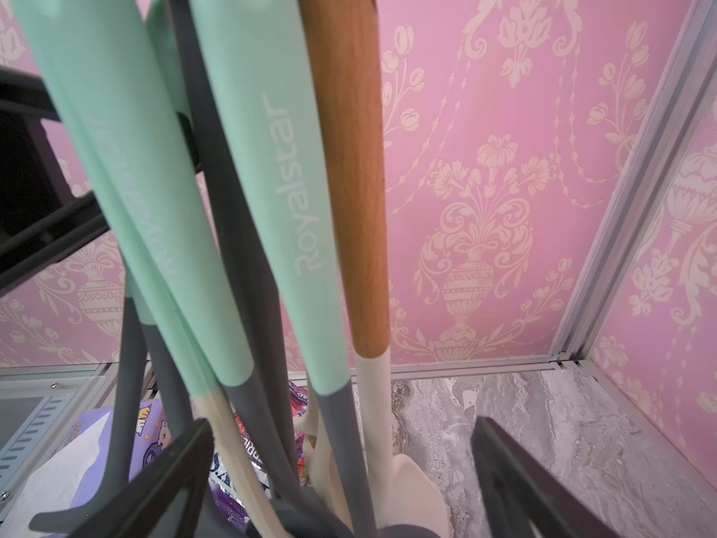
- Quick sanity check: the spot at x=607, y=411 more than 100 cm out from the camera?
- No
- what is distance of the spot at x=602, y=48 to the camera
- Approx. 35.2 cm
- Guess how far the spot at x=679, y=225 is from the lens.
- Approx. 40.5 cm
- Looking at this photo, would you say the spot at x=679, y=98 is nearer to the camera than the spot at x=96, y=300?
- Yes
- Tell me the distance from the viewpoint to the spot at x=615, y=442.
- Approx. 40.7 cm
- How far is the spot at x=542, y=20 from where the picture was taken?
- Approx. 33.1 cm
